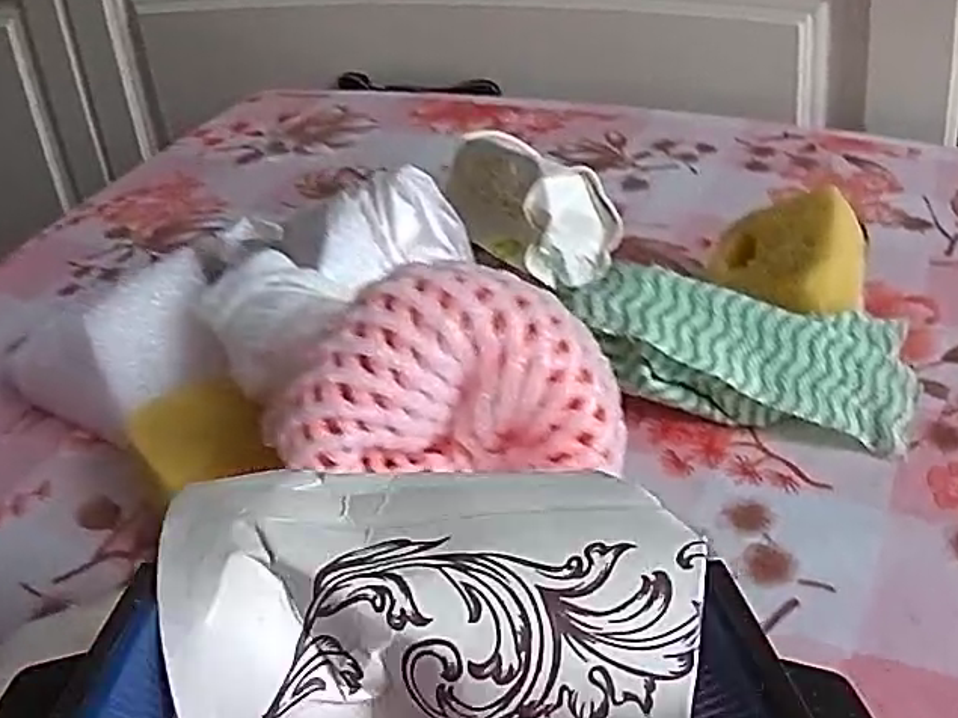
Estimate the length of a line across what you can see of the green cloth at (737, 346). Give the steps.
Physical span ≈ 4.2 cm
Endpoints: (721, 422), (748, 297)
Span in the image = √((748 − 721)² + (422 − 297)²) = 128 px
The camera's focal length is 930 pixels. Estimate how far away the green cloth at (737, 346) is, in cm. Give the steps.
Depth = focal length × physical span ÷ span in the image = 930 × 4.2 ÷ 128 = 30.5 cm
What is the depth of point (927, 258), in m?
0.367
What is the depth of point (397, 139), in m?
0.544
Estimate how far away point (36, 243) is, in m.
0.502
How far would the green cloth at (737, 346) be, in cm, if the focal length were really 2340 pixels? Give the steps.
Depth = focal length × physical span ÷ span in the image = 2340 × 4.2 ÷ 128 = 76.8 cm
